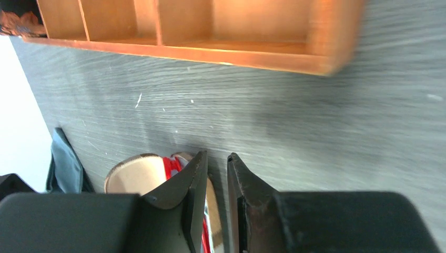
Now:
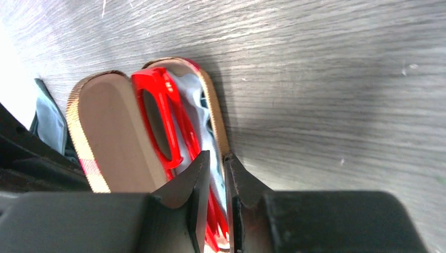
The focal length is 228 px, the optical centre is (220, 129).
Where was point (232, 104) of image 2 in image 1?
hidden
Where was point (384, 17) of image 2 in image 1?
[338, 173]
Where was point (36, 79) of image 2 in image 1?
[56, 128]
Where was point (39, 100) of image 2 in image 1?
[55, 144]
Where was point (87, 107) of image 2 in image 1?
hidden
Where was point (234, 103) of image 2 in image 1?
hidden
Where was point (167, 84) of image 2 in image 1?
hidden
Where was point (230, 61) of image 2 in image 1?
hidden
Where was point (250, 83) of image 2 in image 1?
hidden
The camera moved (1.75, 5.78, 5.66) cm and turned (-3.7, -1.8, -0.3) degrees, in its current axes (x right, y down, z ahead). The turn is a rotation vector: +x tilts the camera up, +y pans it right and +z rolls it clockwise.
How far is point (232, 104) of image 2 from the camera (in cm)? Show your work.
Same point in image 1: hidden, so can't triangulate
Depth by eye ~ 14.1 cm
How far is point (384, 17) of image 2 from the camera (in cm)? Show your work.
Same point in image 1: (338, 173)
Lens distortion: small
Corrected for the turn = (338, 173) rotated by (3.7, 1.8, 0.3) degrees = (346, 159)
Parallax in y = 159 - 17 = 142 px
Pixels from centre = 159 - 129 = 30 px
Depth = (focal length * move down - pixels from centre * move ahead) / parallax = (228 * 5.78 - 30 * 5.66) / 142 = (1317.84 - 169.8) / 142 = 1148.04 / 142 = 8.1 cm
